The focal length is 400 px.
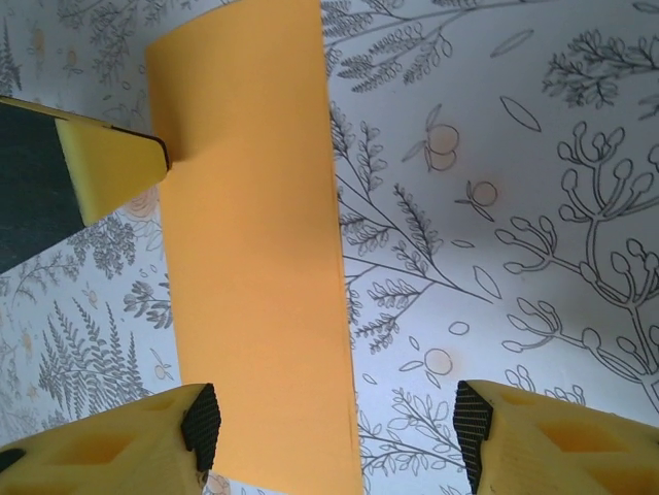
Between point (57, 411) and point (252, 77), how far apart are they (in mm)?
304

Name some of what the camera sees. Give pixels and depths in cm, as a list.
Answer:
- paper (252, 258): 16.6 cm

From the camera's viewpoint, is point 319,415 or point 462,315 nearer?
point 462,315

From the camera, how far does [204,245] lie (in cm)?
18.0

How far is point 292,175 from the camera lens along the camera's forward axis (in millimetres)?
151

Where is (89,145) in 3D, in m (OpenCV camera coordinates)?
(-0.080, -0.033, 0.130)

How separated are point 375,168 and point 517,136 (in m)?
0.044

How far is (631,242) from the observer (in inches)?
3.84

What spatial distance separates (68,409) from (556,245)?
338 millimetres

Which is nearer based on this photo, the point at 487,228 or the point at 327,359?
the point at 487,228

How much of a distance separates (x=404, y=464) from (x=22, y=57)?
0.328 m

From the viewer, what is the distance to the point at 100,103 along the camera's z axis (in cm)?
21.8

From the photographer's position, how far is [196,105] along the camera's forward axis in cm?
17.5

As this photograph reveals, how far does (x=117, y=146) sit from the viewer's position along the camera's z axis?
140 mm

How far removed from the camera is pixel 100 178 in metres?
0.135

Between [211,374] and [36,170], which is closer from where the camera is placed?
[36,170]

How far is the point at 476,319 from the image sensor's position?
4.77 inches

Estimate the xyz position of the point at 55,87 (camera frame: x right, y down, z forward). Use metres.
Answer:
(-0.169, -0.098, 0.243)
